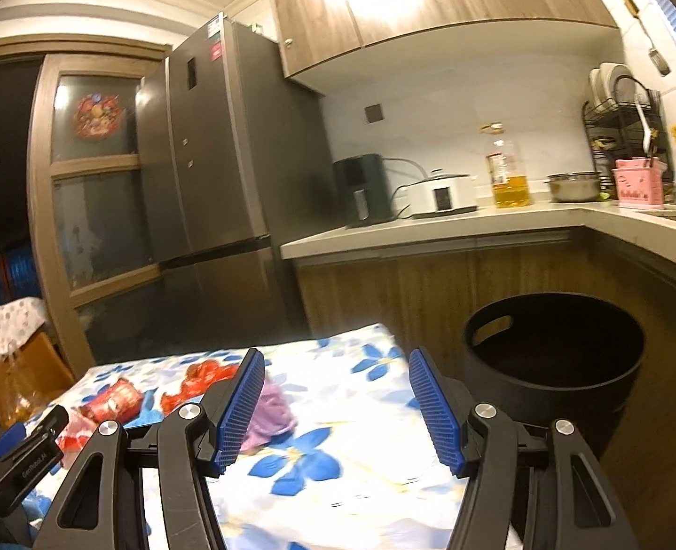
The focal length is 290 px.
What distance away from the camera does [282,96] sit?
106.6cm

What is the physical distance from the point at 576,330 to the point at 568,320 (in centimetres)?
1.9

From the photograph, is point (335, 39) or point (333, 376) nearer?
point (333, 376)

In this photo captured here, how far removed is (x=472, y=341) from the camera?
0.314m

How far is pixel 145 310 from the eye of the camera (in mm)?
1220

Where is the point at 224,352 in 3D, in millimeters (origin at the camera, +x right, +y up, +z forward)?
(-236, -160, 557)

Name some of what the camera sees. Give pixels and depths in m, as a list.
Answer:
- black bin (553, 351): 0.324 m
- oil bottle (508, 172): 0.920 m
- counter (430, 235): 0.791 m
- purple wad (268, 410): 0.263 m

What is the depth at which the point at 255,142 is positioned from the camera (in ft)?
3.024

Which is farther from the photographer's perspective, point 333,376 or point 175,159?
point 175,159

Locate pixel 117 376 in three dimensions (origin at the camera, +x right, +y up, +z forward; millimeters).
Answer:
(-483, -217, 473)

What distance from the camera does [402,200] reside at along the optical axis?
1.275 metres

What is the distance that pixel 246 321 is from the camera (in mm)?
1036

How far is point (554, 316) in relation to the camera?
0.323 metres

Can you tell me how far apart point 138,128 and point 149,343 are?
110.5 centimetres

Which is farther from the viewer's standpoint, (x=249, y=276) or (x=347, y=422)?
(x=249, y=276)

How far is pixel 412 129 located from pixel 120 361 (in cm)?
177.8

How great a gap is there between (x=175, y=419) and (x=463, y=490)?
23.2cm

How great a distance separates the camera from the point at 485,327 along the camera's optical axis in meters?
0.354
